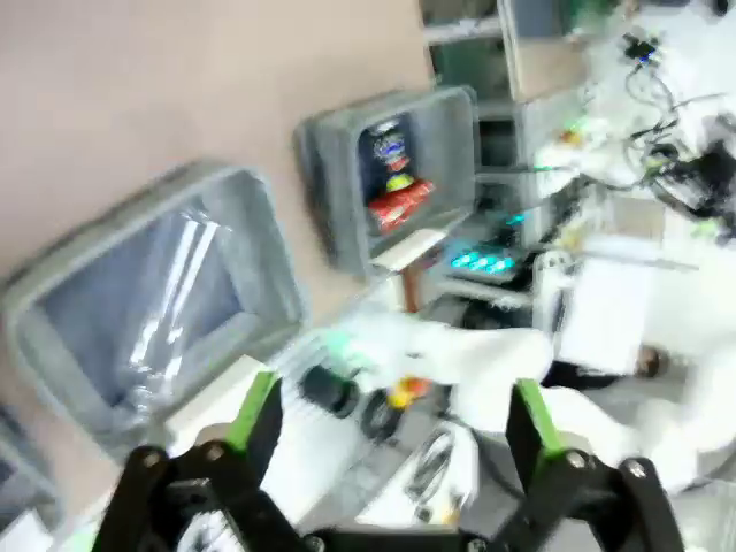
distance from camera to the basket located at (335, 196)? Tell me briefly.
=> The camera is separated from the basket located at (335, 196) by 20 inches.
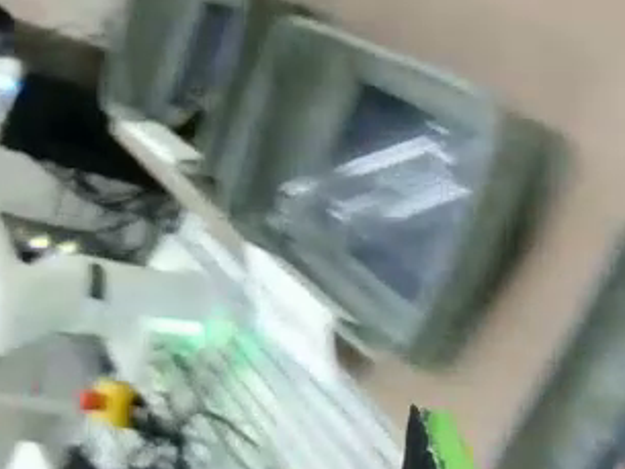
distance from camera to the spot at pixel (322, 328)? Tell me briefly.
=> The camera is separated from the spot at pixel (322, 328) by 25 inches.
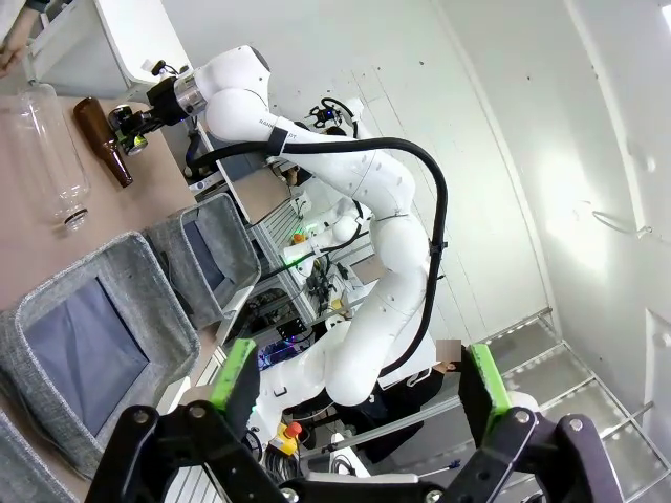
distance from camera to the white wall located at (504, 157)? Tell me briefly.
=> The camera is separated from the white wall located at (504, 157) by 125 inches.
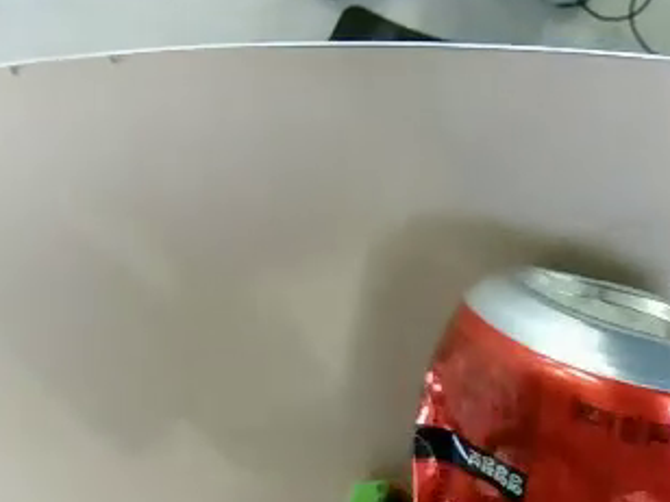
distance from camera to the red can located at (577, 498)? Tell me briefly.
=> The camera is separated from the red can located at (577, 498) by 4 inches.
